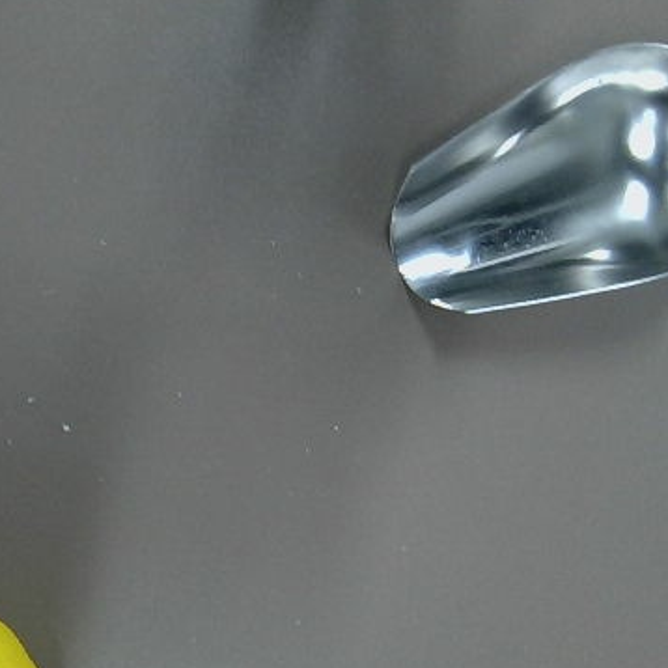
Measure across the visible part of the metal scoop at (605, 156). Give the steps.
True span ~ 9.9 cm
Edges: (581, 60), (637, 285)
Apparent span = sqrt((637 - 581)**2 + (285 - 60)**2) = 232 px
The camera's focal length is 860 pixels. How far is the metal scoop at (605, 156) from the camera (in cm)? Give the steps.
Depth = focal length * true span / apparent span = 860 * 9.9 / 232 = 36.7 cm
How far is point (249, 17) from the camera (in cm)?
39.1
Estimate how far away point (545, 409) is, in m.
0.396
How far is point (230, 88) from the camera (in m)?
0.390
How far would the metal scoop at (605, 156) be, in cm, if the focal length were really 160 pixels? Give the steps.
Depth = focal length * true span / apparent span = 160 * 9.9 / 232 = 6.8 cm
